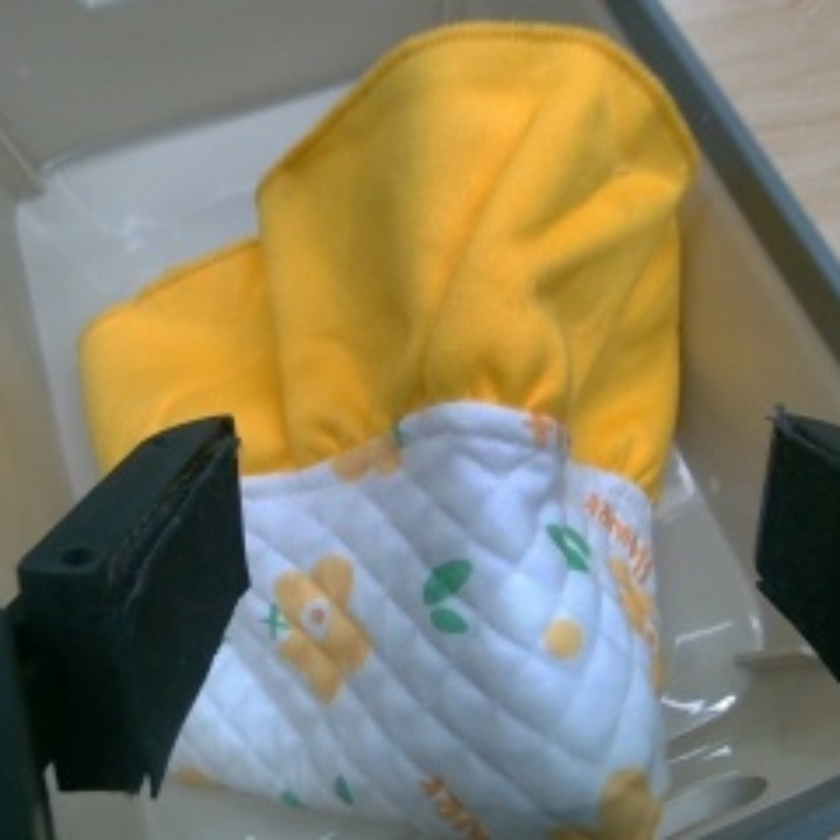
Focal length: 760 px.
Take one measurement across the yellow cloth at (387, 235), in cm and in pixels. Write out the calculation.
Physical size ≈ 7.9 cm
Edges: (377, 439), (397, 51)
Size in pixels = sqrt((397 - 377)^2 + (439 - 51)^2) = 389 px
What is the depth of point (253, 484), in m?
0.180
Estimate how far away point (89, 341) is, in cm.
21.6
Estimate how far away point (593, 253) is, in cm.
14.8
